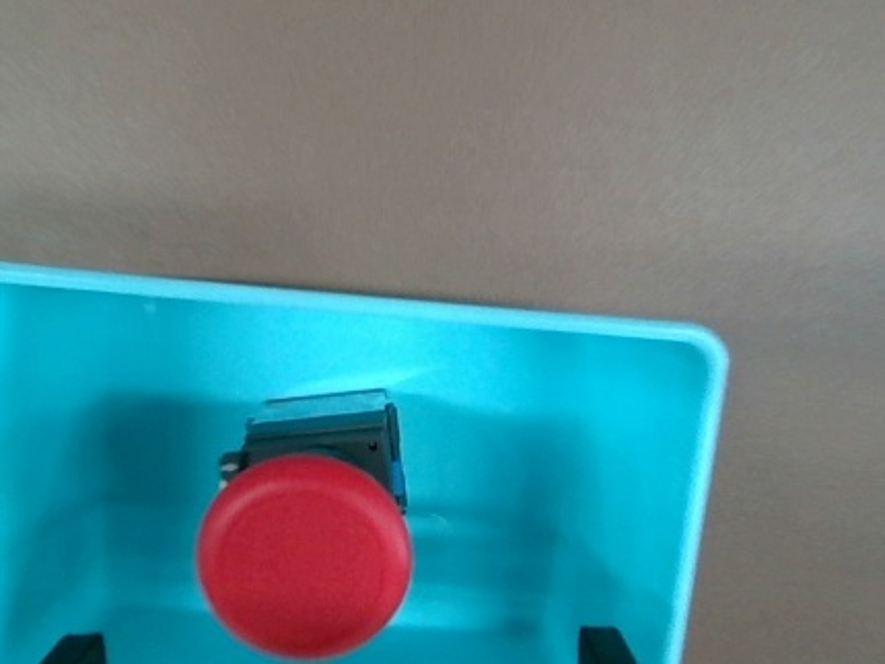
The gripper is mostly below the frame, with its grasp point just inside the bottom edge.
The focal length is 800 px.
You point straight at the red button @ x=303, y=556 after moving 0.2 inches left and 1.1 inches up.
In this image, the depth of the red button @ x=303, y=556 is roughly 5.6 inches.
